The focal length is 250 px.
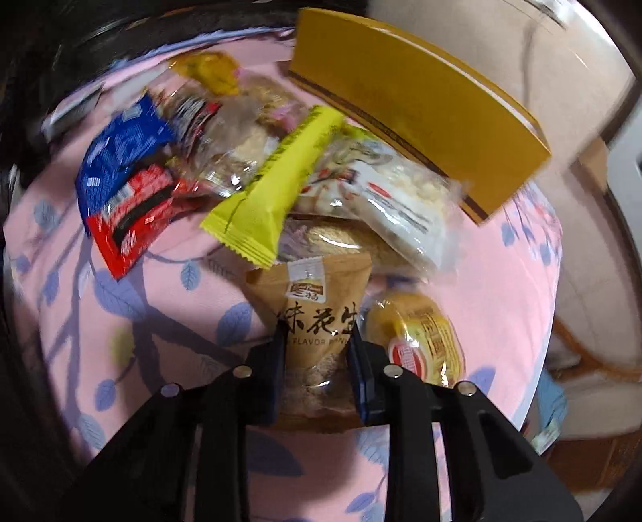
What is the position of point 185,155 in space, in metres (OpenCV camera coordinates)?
(-0.084, -0.067, 0.129)

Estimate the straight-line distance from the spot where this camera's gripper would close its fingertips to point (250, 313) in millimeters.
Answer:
45

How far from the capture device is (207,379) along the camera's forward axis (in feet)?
0.393

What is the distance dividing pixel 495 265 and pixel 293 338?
22.4 centimetres

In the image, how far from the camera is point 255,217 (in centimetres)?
10.1

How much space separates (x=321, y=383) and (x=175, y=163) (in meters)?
0.170

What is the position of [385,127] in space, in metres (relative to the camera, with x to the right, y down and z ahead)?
(0.075, -0.152, 0.239)

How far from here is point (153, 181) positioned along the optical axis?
5.63 inches

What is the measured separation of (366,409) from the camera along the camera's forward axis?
0.063 metres

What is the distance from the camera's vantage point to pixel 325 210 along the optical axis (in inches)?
5.06

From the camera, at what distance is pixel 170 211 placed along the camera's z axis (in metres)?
0.144

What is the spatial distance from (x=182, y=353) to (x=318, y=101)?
1.015ft

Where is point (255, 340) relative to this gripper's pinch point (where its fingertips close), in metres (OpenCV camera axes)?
(-0.038, 0.009, 0.008)

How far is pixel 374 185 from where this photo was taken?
0.403ft

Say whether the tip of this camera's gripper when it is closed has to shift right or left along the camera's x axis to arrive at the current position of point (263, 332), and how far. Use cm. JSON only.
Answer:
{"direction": "left", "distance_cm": 3.4}

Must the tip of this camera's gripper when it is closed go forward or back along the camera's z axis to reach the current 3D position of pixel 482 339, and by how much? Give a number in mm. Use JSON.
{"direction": "forward", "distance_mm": 39}

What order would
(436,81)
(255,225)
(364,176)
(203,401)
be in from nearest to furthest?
(203,401) < (255,225) < (364,176) < (436,81)

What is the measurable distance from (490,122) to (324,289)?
0.206 m

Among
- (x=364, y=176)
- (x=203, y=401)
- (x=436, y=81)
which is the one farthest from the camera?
(x=436, y=81)

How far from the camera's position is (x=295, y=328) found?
10.0 cm

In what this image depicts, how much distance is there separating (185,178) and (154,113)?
0.315ft

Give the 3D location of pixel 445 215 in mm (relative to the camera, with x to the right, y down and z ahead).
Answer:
(74, -28, 129)

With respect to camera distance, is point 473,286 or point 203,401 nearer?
point 203,401

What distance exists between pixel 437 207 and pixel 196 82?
25.3 centimetres

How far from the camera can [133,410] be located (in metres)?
0.096

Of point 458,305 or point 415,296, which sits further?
point 458,305

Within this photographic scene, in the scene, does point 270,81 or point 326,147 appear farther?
point 270,81
